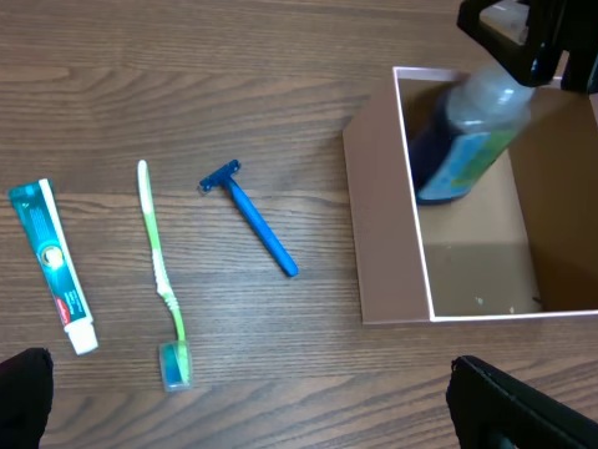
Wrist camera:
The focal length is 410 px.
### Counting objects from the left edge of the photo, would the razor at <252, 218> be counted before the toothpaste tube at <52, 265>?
no

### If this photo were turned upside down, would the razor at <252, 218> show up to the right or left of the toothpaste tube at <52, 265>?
left

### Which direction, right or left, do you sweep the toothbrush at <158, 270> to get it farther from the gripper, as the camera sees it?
left

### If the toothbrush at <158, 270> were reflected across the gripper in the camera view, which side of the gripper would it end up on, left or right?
right

